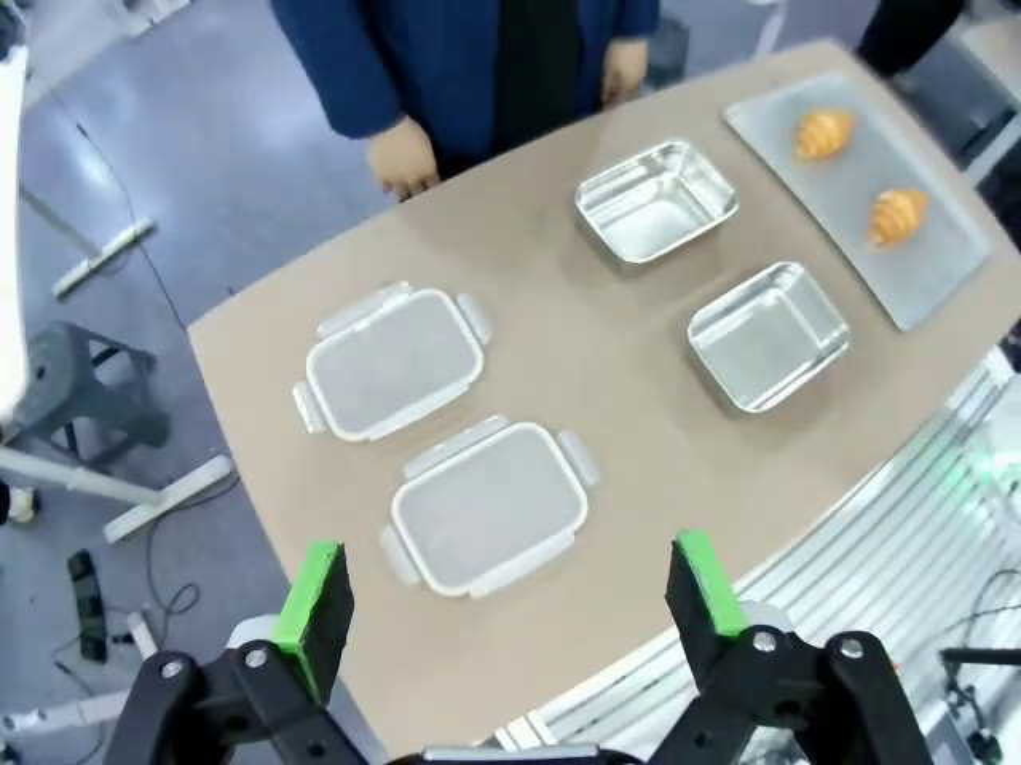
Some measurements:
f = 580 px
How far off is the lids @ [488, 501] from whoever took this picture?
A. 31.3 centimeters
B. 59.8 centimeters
B
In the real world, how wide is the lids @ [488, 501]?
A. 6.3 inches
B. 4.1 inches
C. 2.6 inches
A
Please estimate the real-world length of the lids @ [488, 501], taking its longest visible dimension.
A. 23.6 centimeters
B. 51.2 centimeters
A
